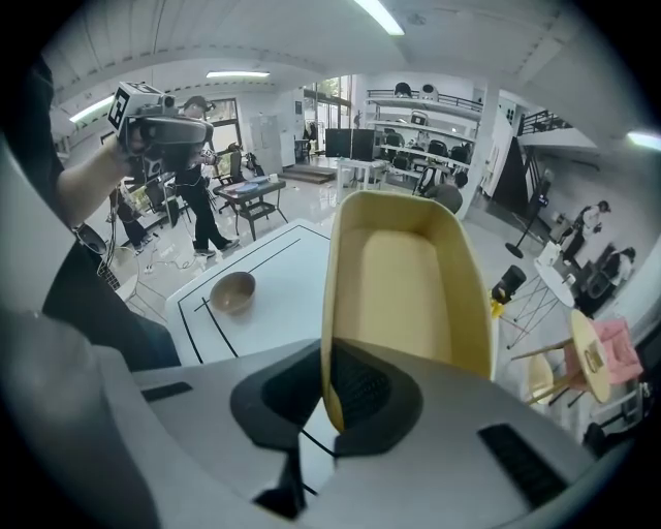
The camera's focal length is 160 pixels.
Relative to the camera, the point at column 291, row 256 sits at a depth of 48.2 centimetres.
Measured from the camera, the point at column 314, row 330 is 31.9 centimetres away.
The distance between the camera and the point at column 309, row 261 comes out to 46.6 centimetres.
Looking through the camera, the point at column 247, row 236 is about 204.1 centimetres away.
